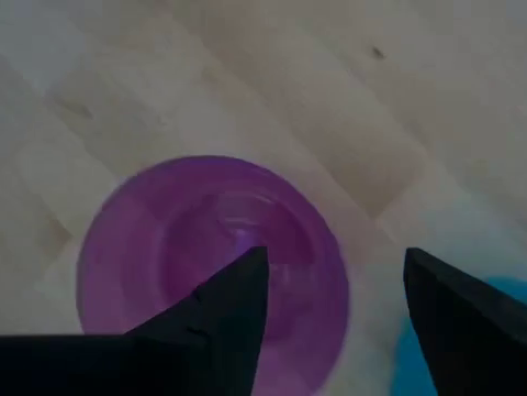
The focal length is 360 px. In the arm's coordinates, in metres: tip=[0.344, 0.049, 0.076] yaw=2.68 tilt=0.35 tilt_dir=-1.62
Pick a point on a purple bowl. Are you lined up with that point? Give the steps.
Purple bowl: at (205, 207)
Going straight down, the gripper lands at: (339, 228)
Offset right in the image ≈ -0.071 m
Offset up in the image ≈ 0.012 m
Image right, in the arm's axes = (cos(yaw), sin(yaw)) = (cos(2.68), sin(2.68)) = (-0.895, 0.445)
Image up, in the arm's axes = (-sin(yaw), cos(yaw)) = (-0.445, -0.895)
Move = offset right × image right + offset up × image up = -0.071 × (-0.895, 0.445) + 0.012 × (-0.445, -0.895) = (0.058, -0.042) m
Target = tip + move = (0.344, 0.049) + (0.058, -0.042) = (0.402, 0.007) m
Length of the move = √(0.058² + (-0.042)²) = 0.072 m
Lined up (within 0.02 m)? 0.072 ≥ 0.02, so no
